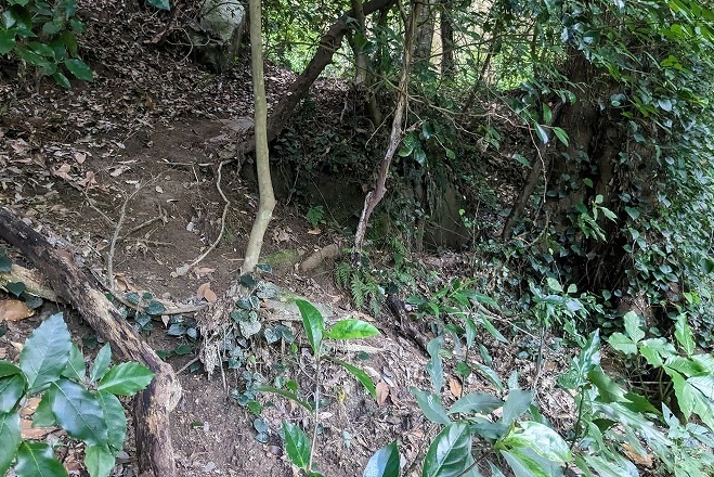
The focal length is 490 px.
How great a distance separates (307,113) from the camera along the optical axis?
5.30 m

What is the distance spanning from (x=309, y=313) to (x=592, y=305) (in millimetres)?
3985

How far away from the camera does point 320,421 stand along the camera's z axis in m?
2.86

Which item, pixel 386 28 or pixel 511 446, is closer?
pixel 511 446

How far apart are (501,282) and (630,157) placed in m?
1.71

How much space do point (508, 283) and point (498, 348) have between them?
3.30 ft

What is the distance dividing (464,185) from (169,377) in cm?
419

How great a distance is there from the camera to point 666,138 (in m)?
4.82

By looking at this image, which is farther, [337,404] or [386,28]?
[386,28]

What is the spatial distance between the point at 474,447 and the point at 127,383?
132cm

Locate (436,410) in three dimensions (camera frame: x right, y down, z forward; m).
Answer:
(0.25, 0.54, 1.56)

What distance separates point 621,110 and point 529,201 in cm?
120

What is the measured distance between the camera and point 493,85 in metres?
4.81

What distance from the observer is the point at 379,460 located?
4.42 ft

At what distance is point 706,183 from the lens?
193 inches

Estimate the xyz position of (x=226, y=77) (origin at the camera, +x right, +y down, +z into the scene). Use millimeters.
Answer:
(-1733, -2139, 6396)

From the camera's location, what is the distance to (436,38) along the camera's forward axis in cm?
821

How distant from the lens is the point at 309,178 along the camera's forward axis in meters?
4.93

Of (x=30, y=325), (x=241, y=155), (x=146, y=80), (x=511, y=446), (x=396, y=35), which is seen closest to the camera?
(x=511, y=446)

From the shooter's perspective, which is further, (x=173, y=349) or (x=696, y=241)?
(x=696, y=241)

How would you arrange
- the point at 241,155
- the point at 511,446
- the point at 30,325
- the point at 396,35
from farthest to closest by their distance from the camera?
1. the point at 241,155
2. the point at 396,35
3. the point at 30,325
4. the point at 511,446

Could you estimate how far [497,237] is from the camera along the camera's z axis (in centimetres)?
539

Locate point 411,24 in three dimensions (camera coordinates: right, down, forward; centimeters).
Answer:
(40, -159, 365)
